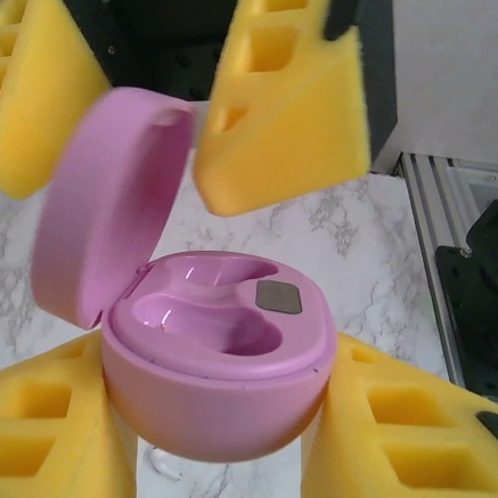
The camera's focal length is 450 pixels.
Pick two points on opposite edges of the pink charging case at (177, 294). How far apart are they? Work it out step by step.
Real size ~ 5.5 cm
Edge pixels: (71, 142), (282, 445)
Size in pixels = sqrt((282 - 71)**2 + (445 - 142)**2) = 369 px
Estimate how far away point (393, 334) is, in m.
0.47
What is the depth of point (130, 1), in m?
0.15
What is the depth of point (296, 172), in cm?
8.8
